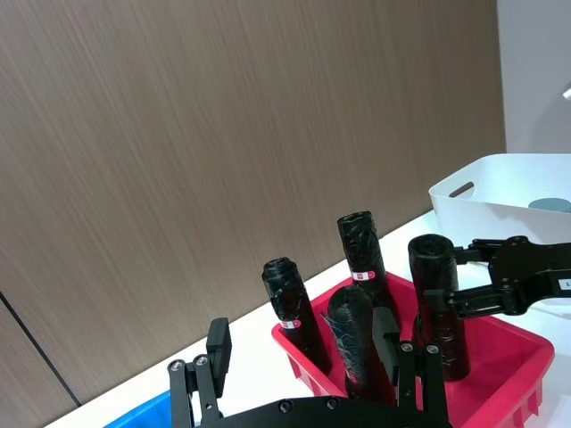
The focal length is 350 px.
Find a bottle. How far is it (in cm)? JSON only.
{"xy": [280, 275], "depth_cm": 38.5}
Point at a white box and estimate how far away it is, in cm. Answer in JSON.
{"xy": [488, 209], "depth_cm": 47.7}
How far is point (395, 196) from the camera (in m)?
0.716
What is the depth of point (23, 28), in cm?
40.9
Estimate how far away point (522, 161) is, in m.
0.603
